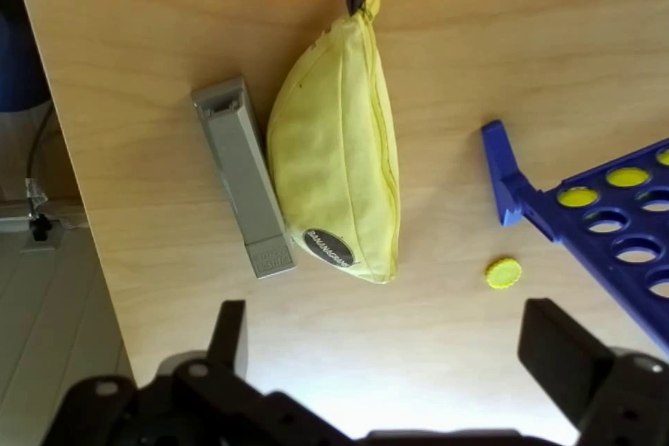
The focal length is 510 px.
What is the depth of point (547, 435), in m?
0.654
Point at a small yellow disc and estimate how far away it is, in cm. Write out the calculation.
Position in the image: (503, 271)
Edges: (486, 281), (519, 265)
Size in pixels = sqrt((519 - 486)^2 + (281 - 265)^2) = 37 px
Real size ≈ 3.3 cm
Depth = focal length * real size / size in pixels = 510 * 3.3 / 37 = 45.5 cm
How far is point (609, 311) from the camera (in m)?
0.531
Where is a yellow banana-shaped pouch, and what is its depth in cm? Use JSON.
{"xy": [329, 135], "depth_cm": 32.9}
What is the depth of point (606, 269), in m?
0.305
